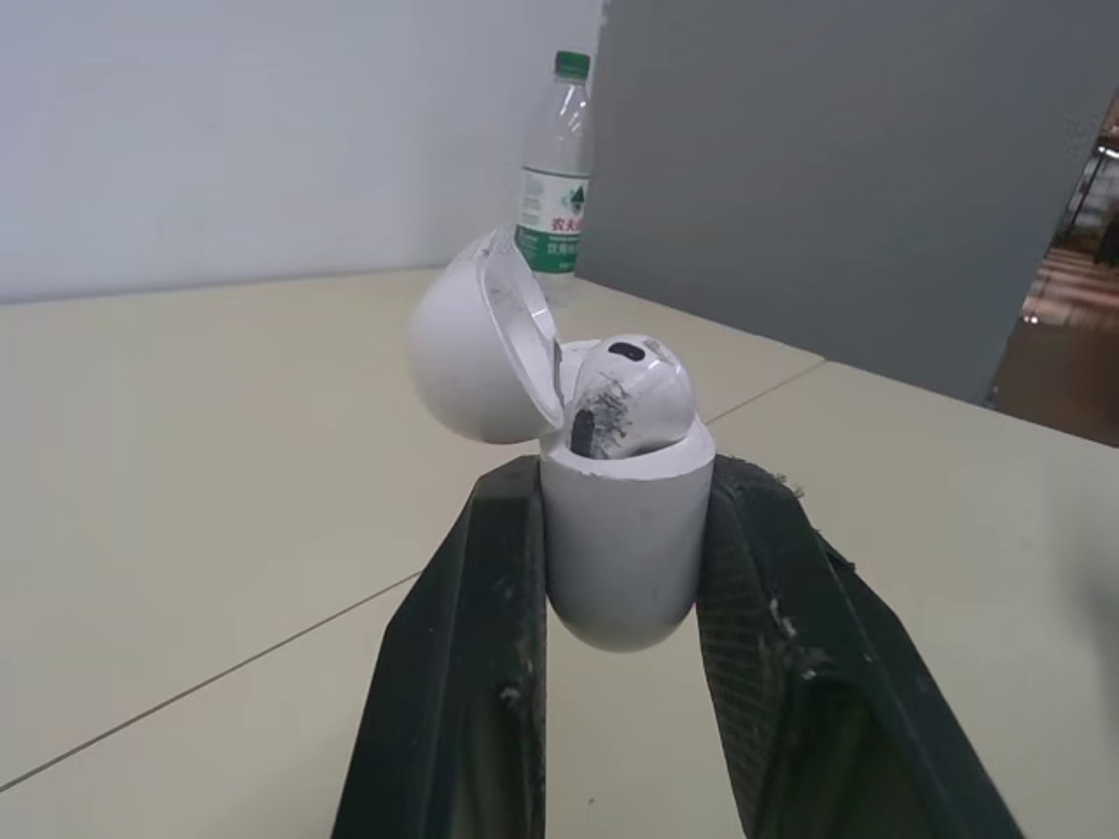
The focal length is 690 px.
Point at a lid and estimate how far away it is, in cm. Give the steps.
Location: (483, 350)
Edges: (447, 268), (521, 440)
Apparent span = sqrt((521 - 447)^2 + (440 - 268)^2) = 187 px
True span: about 2.1 cm
Distance = focal length * true span / apparent span = 690 * 2.1 / 187 = 7.7 cm
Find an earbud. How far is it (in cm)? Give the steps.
Location: (632, 406)
Edges: (631, 336), (631, 457)
Apparent span = 457 - 336 = 121 px
True span: about 1.4 cm
Distance = focal length * true span / apparent span = 690 * 1.4 / 121 = 8.0 cm
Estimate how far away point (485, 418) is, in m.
0.07
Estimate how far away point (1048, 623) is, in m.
0.30
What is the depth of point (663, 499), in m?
0.07
